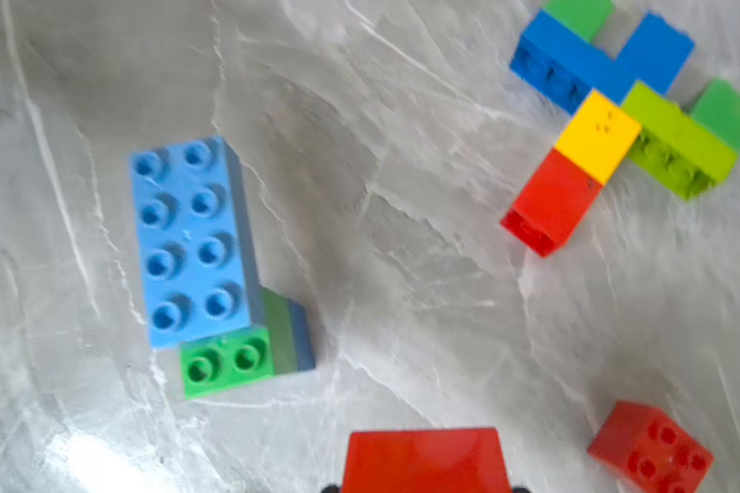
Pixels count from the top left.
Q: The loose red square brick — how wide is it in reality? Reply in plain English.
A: 32 mm, roughly.
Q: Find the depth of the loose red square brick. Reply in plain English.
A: 201 mm.
